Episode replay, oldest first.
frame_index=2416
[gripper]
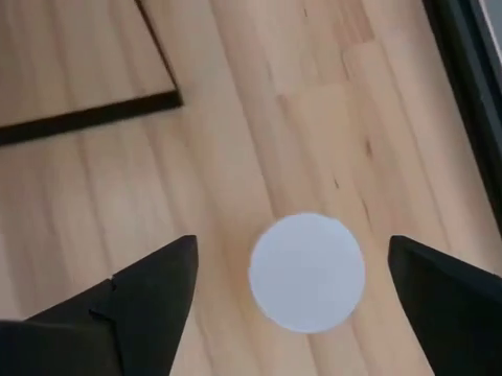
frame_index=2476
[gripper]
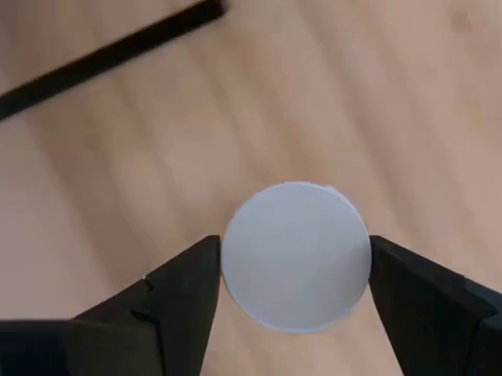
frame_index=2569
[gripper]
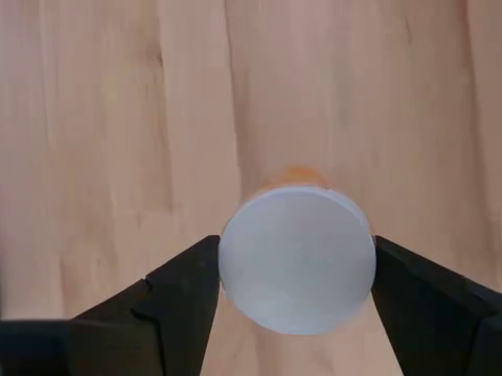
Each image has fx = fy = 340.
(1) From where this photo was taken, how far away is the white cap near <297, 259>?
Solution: About 97 mm.
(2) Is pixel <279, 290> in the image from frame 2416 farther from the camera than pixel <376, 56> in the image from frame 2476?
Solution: No.
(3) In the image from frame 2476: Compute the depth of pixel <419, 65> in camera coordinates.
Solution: About 163 mm.
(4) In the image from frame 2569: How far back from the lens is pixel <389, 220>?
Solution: About 193 mm.
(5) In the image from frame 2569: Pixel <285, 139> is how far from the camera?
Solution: About 208 mm.
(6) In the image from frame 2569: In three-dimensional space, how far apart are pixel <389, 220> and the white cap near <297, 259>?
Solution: About 116 mm.
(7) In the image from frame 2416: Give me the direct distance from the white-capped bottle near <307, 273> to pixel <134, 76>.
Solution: About 151 mm.
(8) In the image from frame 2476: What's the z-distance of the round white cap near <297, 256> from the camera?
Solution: About 98 mm.
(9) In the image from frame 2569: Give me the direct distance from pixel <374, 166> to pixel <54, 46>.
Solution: About 236 mm.
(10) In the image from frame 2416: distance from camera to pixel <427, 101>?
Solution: About 209 mm.
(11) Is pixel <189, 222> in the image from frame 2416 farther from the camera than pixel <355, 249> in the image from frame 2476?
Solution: Yes.
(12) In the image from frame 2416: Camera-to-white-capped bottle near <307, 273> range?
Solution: About 131 mm.
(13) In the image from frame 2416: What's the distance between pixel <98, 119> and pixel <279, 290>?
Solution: About 143 mm.
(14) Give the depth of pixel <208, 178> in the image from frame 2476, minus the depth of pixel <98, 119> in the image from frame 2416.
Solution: -28 mm.
